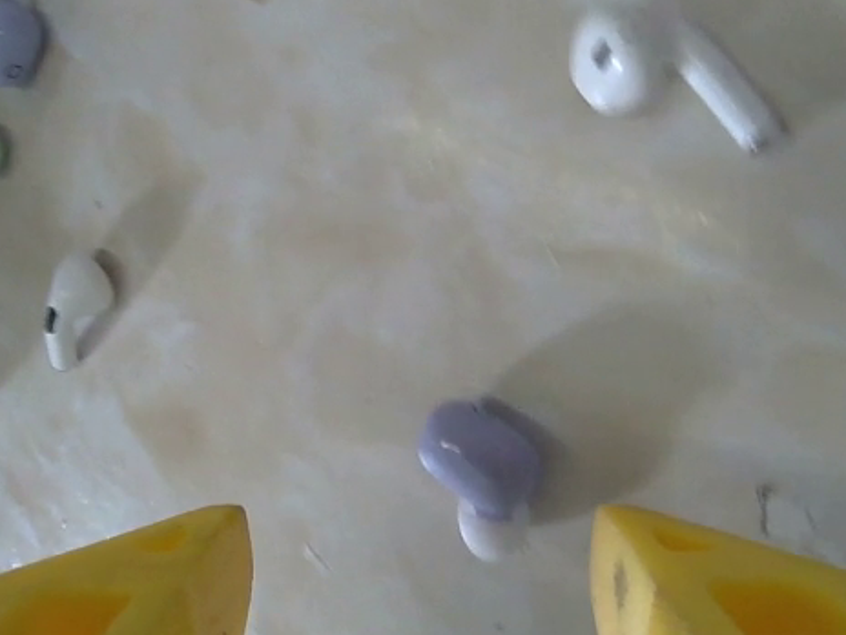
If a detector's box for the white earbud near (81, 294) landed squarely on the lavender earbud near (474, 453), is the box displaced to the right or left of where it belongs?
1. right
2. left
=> 1
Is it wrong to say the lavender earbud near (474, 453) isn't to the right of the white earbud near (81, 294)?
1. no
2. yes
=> 2
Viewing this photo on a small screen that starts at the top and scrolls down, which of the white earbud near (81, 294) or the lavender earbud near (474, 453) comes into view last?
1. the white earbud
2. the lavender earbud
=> 2
